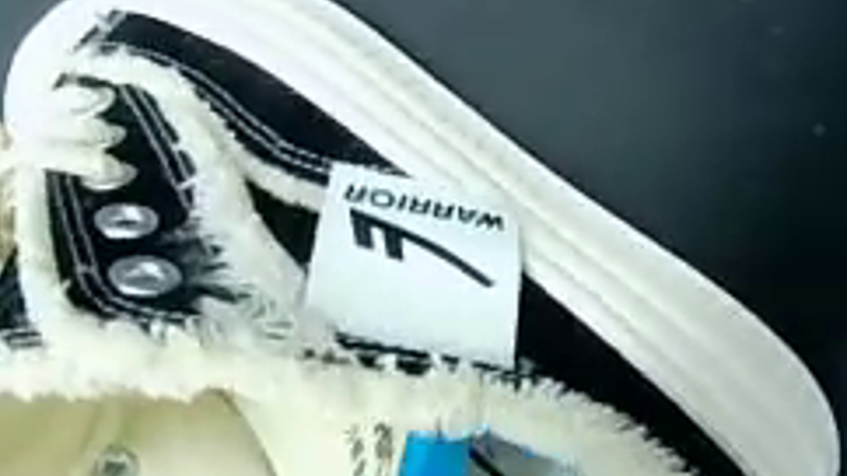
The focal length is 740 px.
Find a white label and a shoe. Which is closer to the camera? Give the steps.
White label: pixel (414, 260), depth ≈ 11.5 cm
Shoe: pixel (183, 99), depth ≈ 14.9 cm
Comparison: 11.5 < 14.9
Answer: white label
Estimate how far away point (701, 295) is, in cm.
12.6
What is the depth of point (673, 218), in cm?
14.0
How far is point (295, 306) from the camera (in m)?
0.104
